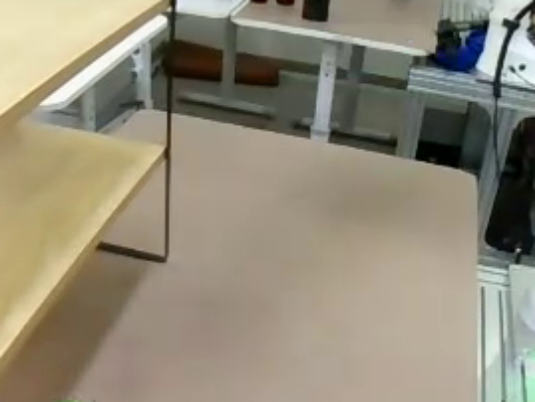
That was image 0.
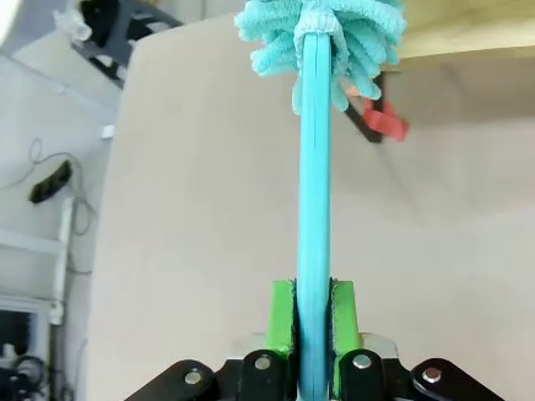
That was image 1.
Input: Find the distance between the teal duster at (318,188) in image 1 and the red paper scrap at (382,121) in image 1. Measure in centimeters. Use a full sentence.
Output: The distance of the teal duster at (318,188) in image 1 from the red paper scrap at (382,121) in image 1 is about 32.5 cm.
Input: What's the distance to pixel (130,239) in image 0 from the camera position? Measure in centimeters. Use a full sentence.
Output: Relative to the camera, pixel (130,239) in image 0 sits at a depth of 92.8 cm.
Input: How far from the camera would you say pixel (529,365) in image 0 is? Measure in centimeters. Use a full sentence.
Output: The distance between the camera and pixel (529,365) in image 0 comes out to 98.0 cm.
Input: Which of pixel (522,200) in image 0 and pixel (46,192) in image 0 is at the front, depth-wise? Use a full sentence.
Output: Of the two, pixel (522,200) in image 0 and pixel (46,192) in image 0, the one nearest the camera is pixel (46,192) in image 0.
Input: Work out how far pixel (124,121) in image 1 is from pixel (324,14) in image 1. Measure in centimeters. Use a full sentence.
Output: From pixel (124,121) in image 1 to pixel (324,14) in image 1 it is 54.5 cm.
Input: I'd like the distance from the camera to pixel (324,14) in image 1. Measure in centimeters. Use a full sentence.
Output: Measured from the camera, pixel (324,14) in image 1 is 13.9 cm away.
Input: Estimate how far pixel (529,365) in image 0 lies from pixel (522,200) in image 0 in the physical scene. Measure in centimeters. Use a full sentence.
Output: A string stretched from pixel (522,200) in image 0 to pixel (529,365) in image 0 would measure 145.2 cm.
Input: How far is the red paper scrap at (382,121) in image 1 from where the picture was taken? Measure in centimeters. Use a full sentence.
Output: The distance between the lens and the red paper scrap at (382,121) in image 1 is 43.7 cm.
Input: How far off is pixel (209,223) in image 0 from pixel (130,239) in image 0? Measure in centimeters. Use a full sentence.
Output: The 3D distance between pixel (130,239) in image 0 and pixel (209,223) in image 0 comes to 11.3 cm.
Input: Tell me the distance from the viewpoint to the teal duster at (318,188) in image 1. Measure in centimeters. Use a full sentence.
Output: The teal duster at (318,188) in image 1 lies at roughly 13.8 cm from the camera.
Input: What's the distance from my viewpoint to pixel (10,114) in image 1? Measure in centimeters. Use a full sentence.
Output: The range from the camera to pixel (10,114) in image 1 is 259.4 cm.
